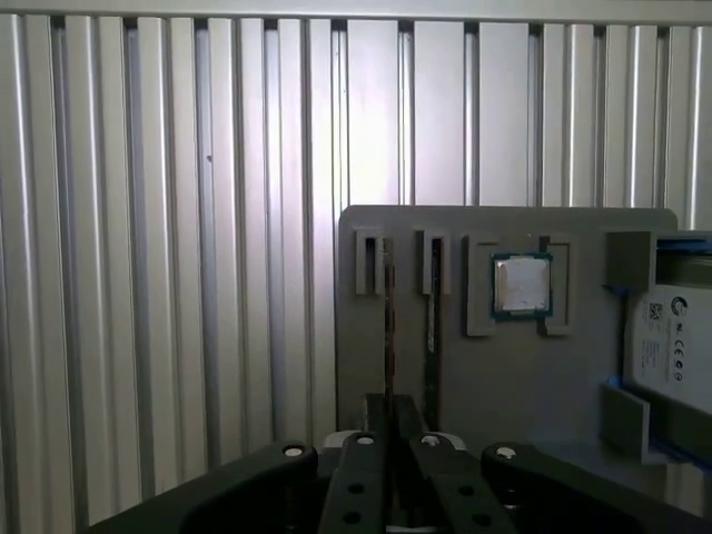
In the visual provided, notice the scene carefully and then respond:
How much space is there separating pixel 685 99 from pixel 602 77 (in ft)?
0.179

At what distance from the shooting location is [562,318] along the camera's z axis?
9.93 inches

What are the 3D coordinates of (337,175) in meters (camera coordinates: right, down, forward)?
(-0.011, -0.057, 0.258)

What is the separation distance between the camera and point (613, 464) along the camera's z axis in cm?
26.9

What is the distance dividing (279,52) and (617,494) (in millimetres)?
257

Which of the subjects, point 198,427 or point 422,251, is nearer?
point 422,251

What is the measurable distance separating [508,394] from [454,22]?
0.222 m

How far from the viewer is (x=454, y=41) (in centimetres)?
25.6

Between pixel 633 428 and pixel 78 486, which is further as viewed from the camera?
pixel 78 486

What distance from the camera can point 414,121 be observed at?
0.846ft

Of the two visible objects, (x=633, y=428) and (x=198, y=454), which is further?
(x=198, y=454)

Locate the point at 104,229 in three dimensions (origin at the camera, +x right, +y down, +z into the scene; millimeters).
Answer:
(-147, -25, 253)

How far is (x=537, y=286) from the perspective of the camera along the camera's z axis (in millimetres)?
248

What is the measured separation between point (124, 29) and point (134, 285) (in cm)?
14.6

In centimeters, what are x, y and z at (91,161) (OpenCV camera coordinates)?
(-15.2, -6.3, 25.0)

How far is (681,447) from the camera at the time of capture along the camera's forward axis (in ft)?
0.715

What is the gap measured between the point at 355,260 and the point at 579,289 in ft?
0.442

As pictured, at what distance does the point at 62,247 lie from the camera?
0.826ft

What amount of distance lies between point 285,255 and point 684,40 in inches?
10.77

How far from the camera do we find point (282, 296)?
26.0 cm

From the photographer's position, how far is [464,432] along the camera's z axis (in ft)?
0.856
